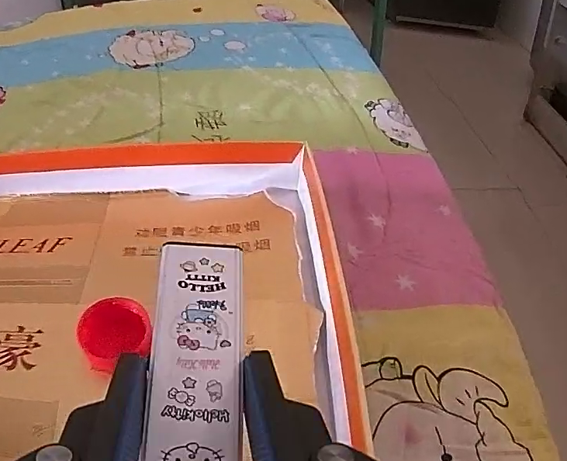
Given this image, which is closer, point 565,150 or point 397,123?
point 397,123

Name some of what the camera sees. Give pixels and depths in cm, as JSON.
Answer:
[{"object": "cartoon-print cloth", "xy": [202, 81], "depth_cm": 37.8}, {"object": "white Hello Kitty case", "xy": [198, 369], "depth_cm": 11.7}, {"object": "tray", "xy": [326, 244], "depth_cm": 20.8}, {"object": "red cap", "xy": [113, 326], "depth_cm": 18.4}]

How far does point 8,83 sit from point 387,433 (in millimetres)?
424

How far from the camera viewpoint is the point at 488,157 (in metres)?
1.297

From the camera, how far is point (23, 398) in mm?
164

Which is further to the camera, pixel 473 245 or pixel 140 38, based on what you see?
pixel 140 38

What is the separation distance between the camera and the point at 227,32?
468 millimetres

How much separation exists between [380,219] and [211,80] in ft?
0.654

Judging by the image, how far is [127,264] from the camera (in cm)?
22.3

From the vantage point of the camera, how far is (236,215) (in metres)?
0.254

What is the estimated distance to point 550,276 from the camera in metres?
0.978

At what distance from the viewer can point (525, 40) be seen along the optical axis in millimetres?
1976

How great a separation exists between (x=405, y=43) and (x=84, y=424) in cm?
206.9

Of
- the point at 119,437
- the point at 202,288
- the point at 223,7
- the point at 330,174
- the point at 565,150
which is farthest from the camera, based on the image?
the point at 565,150

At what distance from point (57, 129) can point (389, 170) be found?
236 mm

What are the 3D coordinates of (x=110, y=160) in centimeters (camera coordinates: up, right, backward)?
(3.9, -9.4, -24.8)

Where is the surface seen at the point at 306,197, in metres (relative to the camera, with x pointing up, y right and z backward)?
(0.017, 0.012, -0.245)

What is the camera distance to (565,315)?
898 millimetres
